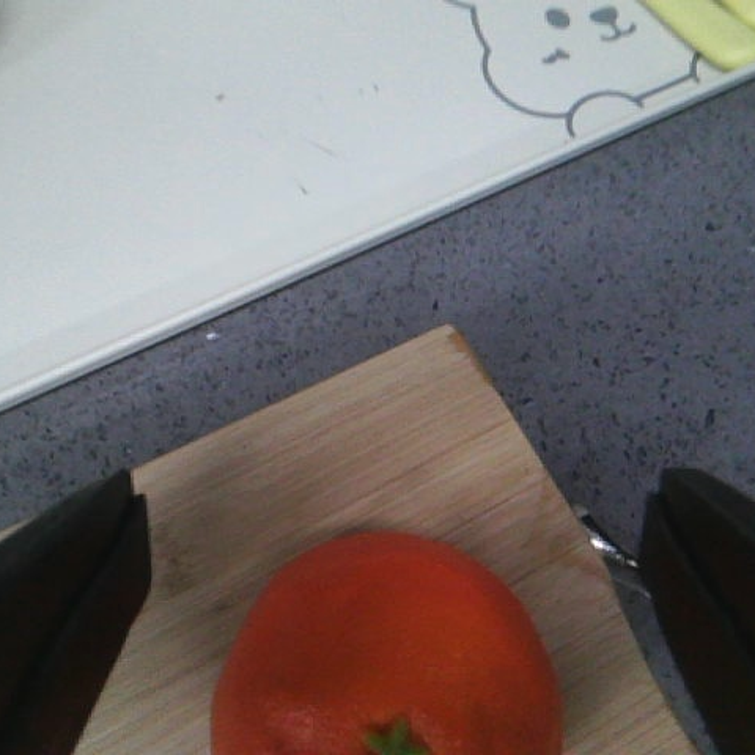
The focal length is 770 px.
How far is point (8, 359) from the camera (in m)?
0.227
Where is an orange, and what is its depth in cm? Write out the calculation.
Position in the image: (387, 644)
Edges: (235, 642), (543, 642)
Span in the image = 543 - 235 = 308 px
Real span ≈ 6.2 cm
Depth = focal length · real span / span in the image = 770 · 6.2 / 308 = 15.5 cm
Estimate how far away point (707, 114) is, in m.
0.284
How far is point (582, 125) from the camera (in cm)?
27.4
